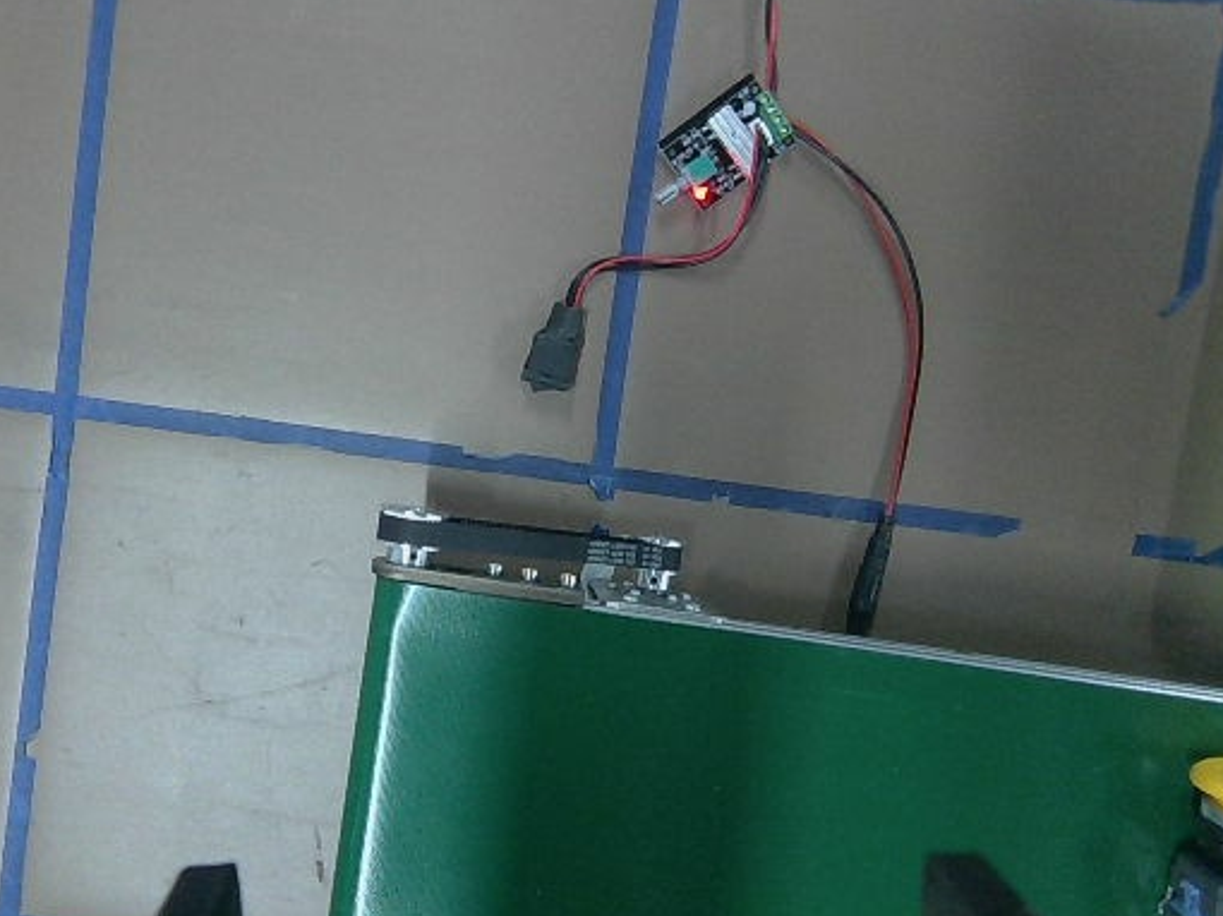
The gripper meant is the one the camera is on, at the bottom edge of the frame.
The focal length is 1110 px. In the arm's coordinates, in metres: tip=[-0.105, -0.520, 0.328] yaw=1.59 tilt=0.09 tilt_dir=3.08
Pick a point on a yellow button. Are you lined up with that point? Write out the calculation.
Yellow button: pixel (1217, 778)
Where the gripper would land: (520, 618)
Gap right in the picture ≈ 0.263 m
Gap up in the picture ≈ -0.066 m
Picture right, in the arm's axes = (cos(yaw), sin(yaw)) = (cos(1.59), sin(1.59)) = (-0.019, 1.000)
Picture up, in the arm's axes = (-sin(yaw), cos(yaw)) = (-1.000, -0.019)
Move = gap right × picture right + gap up × picture up = 0.263 × (-0.019, 1.000) + (-0.066) × (-1.000, -0.019) = (0.061, 0.264) m
New position = tip + move = (-0.105, -0.520) + (0.061, 0.264) = (-0.044, -0.256) m
Distance to move = √(0.061² + 0.264²) = 0.271 m
Lined up (within 0.02 m)? 0.271 ≥ 0.02, so no
